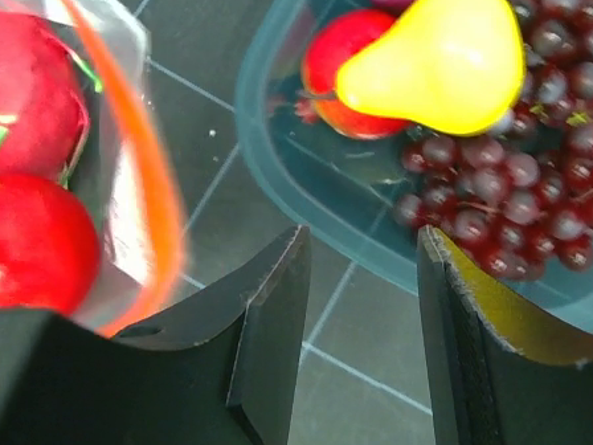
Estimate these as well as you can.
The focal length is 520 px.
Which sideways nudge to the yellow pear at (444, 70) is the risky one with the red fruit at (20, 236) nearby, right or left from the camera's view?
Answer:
left
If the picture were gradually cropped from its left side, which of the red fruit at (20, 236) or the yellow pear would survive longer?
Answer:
the yellow pear
